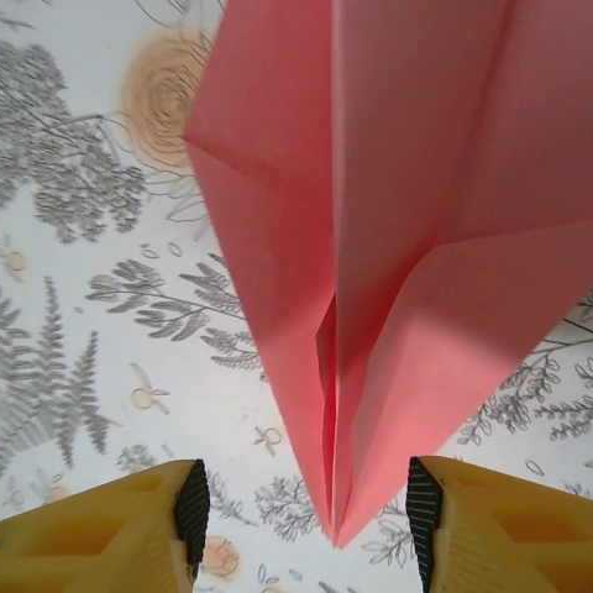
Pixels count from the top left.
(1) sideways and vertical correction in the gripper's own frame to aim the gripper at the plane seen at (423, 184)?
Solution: 0.027 m to the right, 0.048 m up
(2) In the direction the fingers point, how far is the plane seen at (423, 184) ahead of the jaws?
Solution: around 0.041 m
